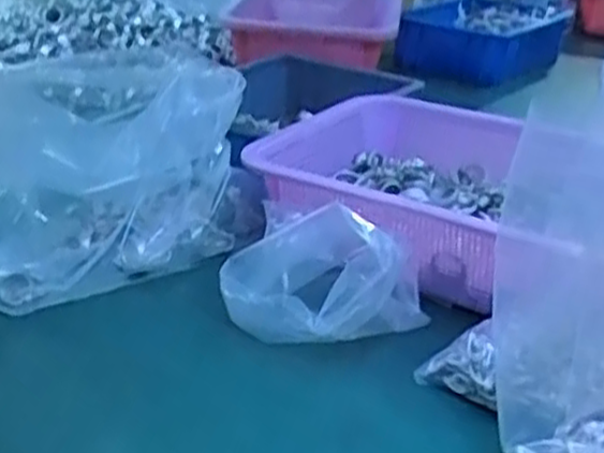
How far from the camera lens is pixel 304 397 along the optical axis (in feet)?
1.567

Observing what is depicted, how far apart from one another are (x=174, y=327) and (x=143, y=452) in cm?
12.0

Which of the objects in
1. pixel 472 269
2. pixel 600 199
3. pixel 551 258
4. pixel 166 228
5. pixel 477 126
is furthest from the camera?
pixel 600 199

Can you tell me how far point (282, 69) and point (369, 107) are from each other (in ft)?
0.734

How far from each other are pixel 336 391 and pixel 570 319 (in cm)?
14.1

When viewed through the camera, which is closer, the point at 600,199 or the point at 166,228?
the point at 166,228

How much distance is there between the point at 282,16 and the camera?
50.95 inches

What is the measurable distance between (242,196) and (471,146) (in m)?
0.217

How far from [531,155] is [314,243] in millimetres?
267

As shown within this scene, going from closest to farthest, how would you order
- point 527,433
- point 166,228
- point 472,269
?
1. point 527,433
2. point 472,269
3. point 166,228

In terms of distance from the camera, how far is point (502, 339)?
46.9 centimetres

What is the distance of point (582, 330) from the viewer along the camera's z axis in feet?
1.496

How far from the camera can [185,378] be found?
48.2 centimetres

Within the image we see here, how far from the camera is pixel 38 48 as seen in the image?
95.6cm

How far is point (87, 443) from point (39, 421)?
38 mm

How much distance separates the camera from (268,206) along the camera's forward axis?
608mm

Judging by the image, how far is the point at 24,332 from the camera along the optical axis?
530mm

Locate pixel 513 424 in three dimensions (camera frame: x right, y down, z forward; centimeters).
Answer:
(11.3, 10.6, 44.0)

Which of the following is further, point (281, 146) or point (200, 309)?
point (281, 146)

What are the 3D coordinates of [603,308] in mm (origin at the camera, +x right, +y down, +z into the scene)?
(168, 46, 457)

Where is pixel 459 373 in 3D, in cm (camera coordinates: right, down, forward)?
(9.3, 8.6, 48.2)

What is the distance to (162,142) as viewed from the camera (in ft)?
2.006

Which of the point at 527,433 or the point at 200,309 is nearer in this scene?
the point at 527,433
